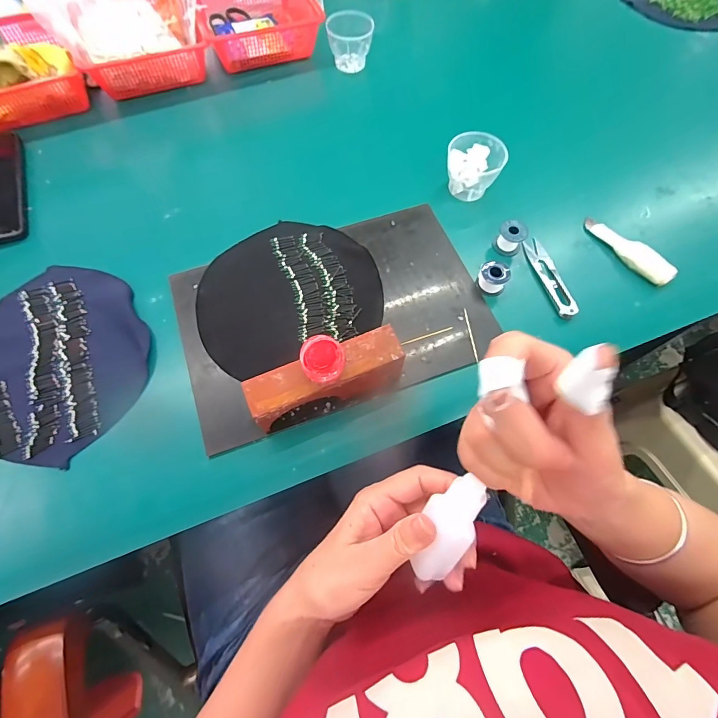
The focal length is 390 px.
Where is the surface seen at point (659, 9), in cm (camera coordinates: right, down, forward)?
(49.6, -57.8, 64.6)

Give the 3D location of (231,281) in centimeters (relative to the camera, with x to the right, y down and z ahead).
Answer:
(-13.4, -8.2, 41.2)

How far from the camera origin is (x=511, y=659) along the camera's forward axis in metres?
0.208

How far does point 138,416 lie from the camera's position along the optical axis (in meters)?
0.351

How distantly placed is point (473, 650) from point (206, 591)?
0.336 m

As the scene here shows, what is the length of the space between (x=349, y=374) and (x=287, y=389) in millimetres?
51

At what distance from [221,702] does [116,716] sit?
2.758ft

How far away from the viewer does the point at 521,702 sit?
0.192 m

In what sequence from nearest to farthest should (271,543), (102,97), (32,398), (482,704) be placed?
(482,704)
(32,398)
(271,543)
(102,97)

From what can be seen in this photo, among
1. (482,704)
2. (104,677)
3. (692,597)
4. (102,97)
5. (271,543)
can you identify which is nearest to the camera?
(482,704)

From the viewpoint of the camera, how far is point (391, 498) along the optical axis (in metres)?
0.273

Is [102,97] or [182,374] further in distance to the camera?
[102,97]

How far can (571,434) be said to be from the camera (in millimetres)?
186

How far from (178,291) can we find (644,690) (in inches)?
17.65

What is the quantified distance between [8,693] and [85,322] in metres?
0.321

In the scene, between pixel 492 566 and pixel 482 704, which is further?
pixel 492 566

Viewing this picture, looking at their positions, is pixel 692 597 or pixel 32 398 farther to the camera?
pixel 32 398

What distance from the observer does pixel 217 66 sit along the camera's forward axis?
56.0cm

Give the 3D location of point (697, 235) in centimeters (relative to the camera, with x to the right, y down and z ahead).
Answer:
(38.2, -14.0, 44.2)

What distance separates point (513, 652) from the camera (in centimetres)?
21.1

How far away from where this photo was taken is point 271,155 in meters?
0.642

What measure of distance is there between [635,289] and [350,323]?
307 mm

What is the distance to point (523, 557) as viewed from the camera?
1.260 ft
